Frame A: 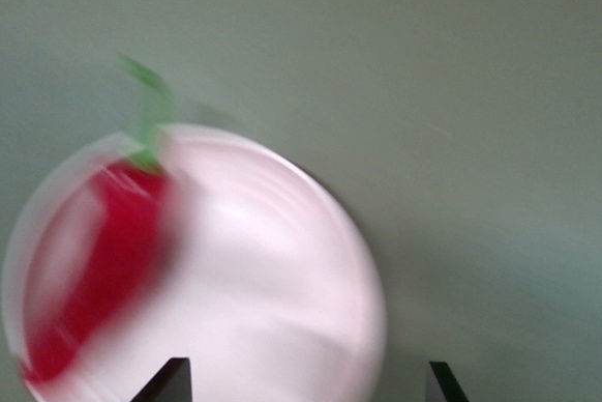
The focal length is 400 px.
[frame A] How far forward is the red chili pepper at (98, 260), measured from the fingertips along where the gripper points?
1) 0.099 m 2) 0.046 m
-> 2)
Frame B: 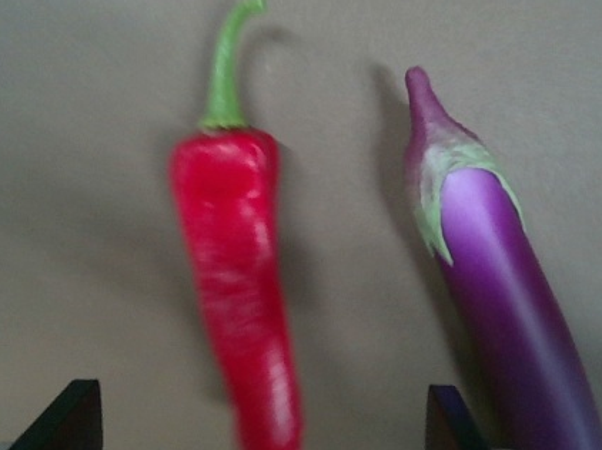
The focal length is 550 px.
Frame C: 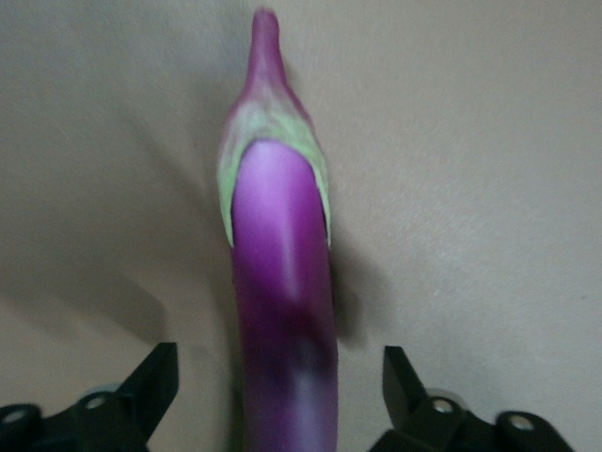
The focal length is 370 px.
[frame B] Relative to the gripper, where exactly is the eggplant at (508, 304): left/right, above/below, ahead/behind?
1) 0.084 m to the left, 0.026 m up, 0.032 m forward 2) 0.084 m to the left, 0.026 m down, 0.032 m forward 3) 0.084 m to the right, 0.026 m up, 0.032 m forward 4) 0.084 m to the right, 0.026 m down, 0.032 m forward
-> 3)
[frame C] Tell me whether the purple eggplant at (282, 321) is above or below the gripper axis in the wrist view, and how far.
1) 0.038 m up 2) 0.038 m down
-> 1)
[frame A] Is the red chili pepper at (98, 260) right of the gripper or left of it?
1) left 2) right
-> 1)
